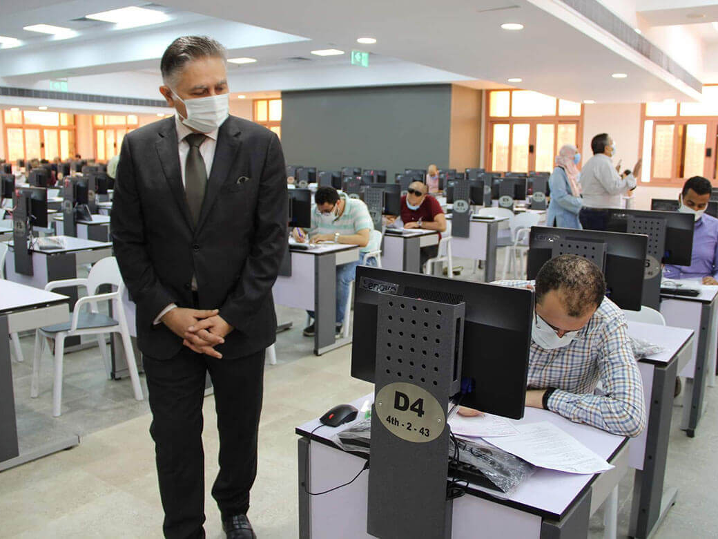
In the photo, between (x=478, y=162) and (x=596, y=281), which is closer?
(x=596, y=281)

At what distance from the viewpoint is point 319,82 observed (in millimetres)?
16472

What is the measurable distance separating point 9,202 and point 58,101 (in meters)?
8.98

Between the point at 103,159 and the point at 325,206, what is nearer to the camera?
the point at 325,206

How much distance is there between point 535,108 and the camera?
1637cm

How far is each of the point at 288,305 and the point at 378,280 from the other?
11.4 ft

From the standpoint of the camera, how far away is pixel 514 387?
1457 millimetres

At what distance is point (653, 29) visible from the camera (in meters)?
9.06

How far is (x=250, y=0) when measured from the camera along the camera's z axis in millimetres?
5104

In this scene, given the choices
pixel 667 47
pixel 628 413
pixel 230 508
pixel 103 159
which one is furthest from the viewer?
pixel 103 159

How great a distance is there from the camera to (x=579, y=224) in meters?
5.82

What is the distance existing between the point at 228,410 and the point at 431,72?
1354cm

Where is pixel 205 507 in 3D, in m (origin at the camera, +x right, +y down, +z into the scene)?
(-0.64, 0.99, 2.71)

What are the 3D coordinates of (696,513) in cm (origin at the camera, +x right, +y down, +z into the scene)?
(143, 103, 269)

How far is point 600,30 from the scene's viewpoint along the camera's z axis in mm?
6605

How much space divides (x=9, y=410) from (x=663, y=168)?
598 inches

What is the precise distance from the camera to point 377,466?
1.50 m

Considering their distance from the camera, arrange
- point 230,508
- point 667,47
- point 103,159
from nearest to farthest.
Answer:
1. point 230,508
2. point 667,47
3. point 103,159

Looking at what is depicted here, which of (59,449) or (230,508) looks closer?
(230,508)

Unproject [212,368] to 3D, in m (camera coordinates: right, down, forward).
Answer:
(-0.46, 0.31, 2.06)

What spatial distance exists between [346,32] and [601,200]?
2994 millimetres

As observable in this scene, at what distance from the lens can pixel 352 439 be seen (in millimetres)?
1662

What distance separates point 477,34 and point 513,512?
594 centimetres
